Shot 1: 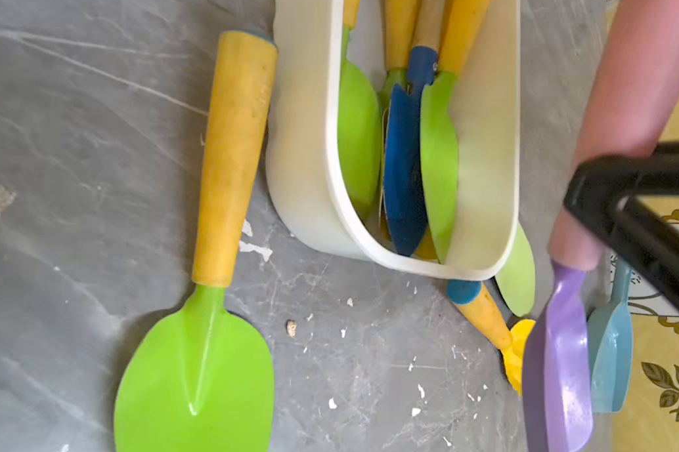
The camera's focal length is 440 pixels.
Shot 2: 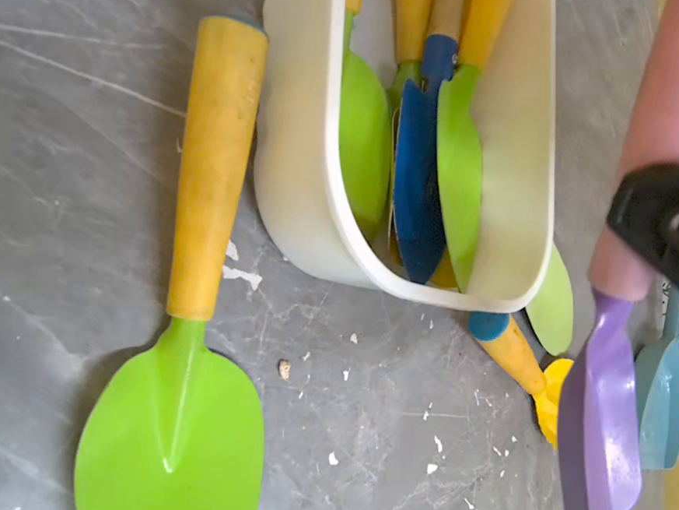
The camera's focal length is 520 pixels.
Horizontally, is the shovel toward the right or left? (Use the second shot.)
Left.
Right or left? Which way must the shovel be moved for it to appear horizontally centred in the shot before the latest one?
Right.
